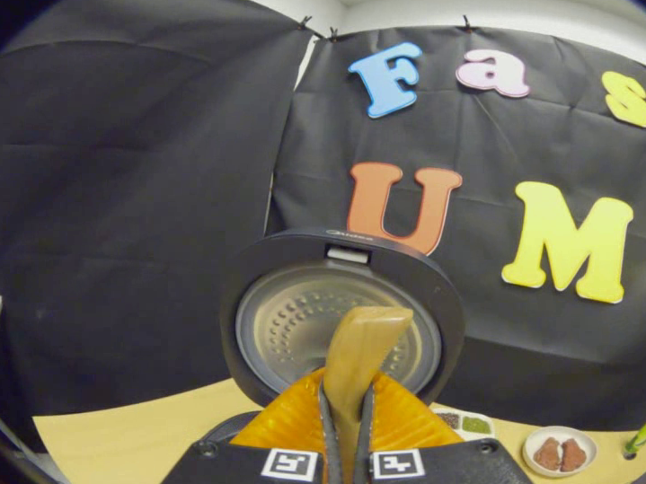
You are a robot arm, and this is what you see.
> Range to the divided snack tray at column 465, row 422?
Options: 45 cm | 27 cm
45 cm
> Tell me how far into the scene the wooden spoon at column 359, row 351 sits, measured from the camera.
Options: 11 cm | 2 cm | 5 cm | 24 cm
11 cm
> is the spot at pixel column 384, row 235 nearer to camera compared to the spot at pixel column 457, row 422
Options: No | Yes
No
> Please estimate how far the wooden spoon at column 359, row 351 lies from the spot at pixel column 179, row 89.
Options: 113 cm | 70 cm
113 cm
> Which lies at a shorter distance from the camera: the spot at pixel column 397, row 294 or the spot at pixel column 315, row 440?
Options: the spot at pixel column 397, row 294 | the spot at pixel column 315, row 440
the spot at pixel column 315, row 440
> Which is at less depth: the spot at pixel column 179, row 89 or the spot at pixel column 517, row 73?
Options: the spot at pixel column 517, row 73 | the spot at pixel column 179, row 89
the spot at pixel column 517, row 73
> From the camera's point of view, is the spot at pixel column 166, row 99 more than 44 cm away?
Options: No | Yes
Yes
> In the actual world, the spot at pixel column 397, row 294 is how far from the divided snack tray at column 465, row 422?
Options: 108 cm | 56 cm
56 cm
